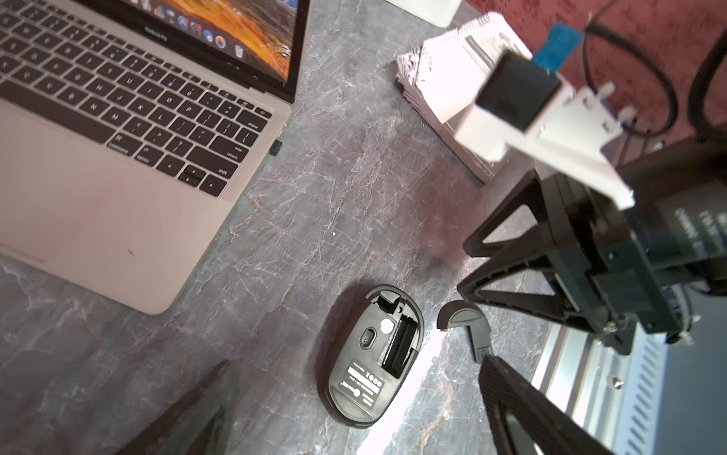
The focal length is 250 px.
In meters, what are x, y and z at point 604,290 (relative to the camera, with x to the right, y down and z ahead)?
(0.125, 0.031, 0.130)

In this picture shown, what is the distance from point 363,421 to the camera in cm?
17.4

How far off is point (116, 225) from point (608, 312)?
0.33m

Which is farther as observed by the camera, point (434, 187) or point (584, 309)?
point (434, 187)

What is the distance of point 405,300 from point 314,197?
124 mm

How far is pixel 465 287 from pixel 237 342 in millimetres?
177

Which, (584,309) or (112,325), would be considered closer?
(584,309)

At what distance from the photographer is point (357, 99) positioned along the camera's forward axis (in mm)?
309

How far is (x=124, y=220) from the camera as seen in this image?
195 mm

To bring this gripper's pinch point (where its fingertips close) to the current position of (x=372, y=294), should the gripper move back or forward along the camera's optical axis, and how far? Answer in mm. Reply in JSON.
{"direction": "forward", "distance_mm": 111}

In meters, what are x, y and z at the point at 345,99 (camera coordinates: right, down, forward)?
(-0.018, -0.140, 0.304)

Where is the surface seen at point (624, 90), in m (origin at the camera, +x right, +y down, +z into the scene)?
(0.453, -0.218, 0.435)

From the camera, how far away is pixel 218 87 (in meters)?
0.26

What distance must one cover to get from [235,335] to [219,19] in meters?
0.27

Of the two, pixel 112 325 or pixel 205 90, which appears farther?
pixel 205 90

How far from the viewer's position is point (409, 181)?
0.28 metres

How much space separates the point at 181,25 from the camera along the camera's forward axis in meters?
0.25

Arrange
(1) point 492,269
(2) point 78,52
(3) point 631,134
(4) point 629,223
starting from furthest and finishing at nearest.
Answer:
(3) point 631,134 → (2) point 78,52 → (1) point 492,269 → (4) point 629,223

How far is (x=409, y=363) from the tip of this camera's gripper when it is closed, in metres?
0.11

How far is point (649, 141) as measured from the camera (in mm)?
431

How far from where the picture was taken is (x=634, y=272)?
11.6 centimetres

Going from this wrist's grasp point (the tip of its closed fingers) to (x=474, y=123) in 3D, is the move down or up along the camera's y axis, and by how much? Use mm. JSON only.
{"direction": "up", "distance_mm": 102}

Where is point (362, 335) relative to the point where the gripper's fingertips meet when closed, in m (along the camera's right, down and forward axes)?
(0.001, 0.026, 0.095)

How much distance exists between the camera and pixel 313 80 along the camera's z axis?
30.2 centimetres

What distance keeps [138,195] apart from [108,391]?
0.428 ft

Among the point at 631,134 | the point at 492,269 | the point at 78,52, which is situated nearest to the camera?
the point at 492,269

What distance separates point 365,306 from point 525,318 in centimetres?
18.0
